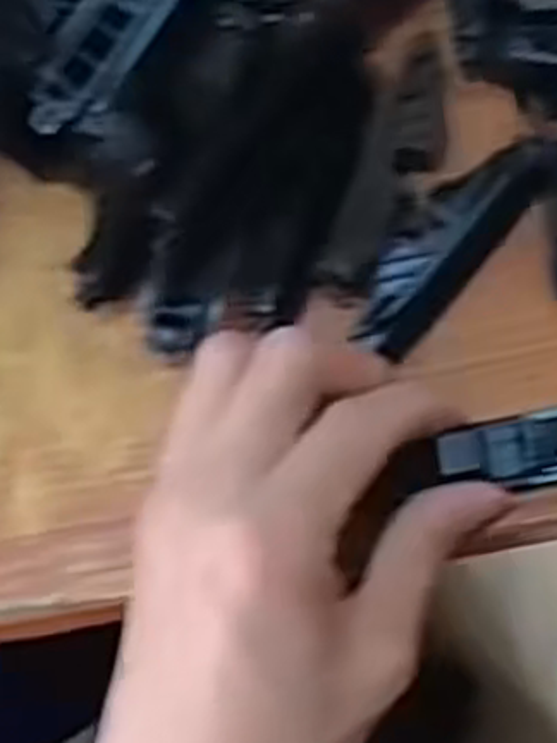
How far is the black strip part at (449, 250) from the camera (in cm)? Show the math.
Endpoints: (533, 139), (363, 347)
Physical size ≈ 7.2 cm
Apparent size = √((533 - 363)² + (347 - 139)²) = 269 px
Focal length ≈ 1200 px
Distance = focal length × physical size / apparent size = 1200 × 7.2 / 269 = 32.1 cm
